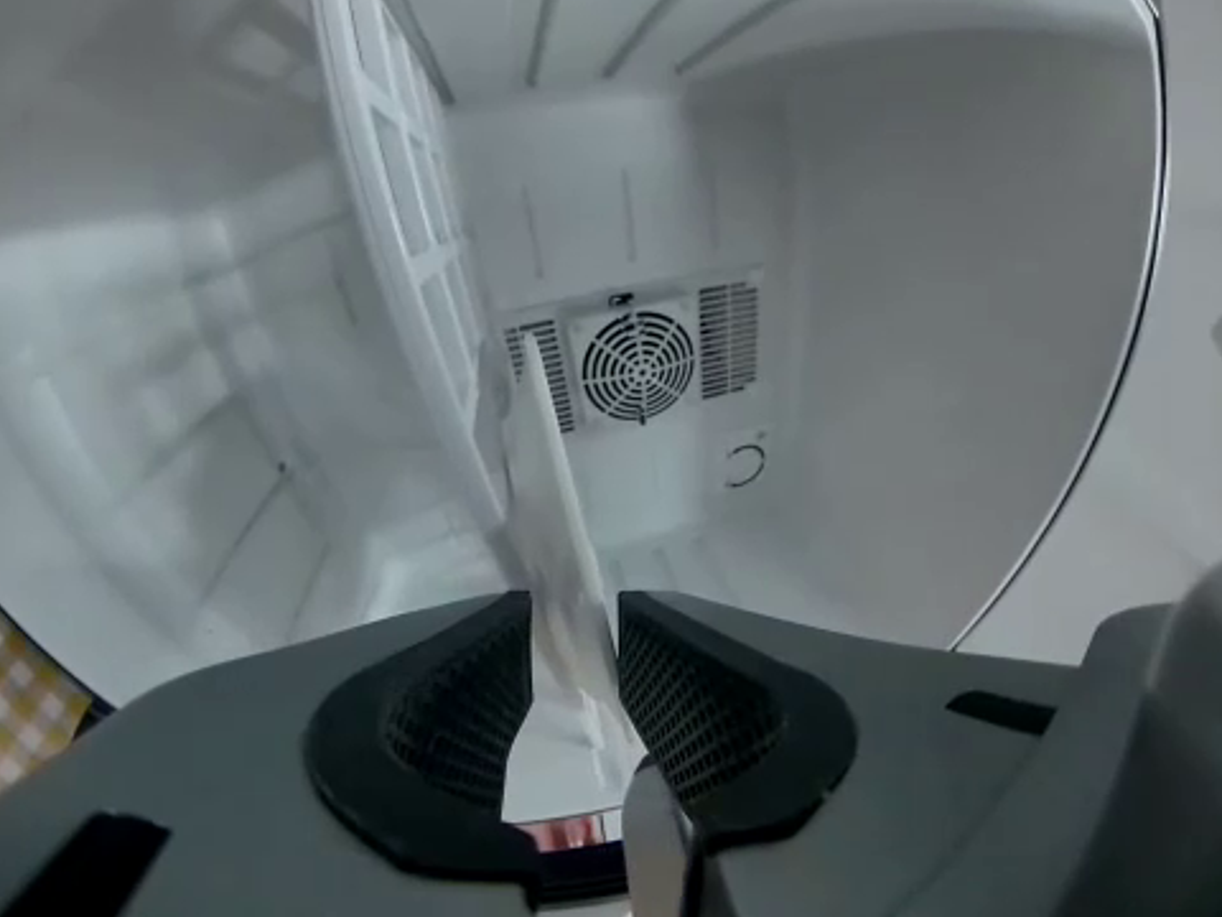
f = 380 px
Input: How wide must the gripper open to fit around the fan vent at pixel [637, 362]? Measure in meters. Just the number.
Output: 0.083
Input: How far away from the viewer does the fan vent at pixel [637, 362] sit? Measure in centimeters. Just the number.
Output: 26.1
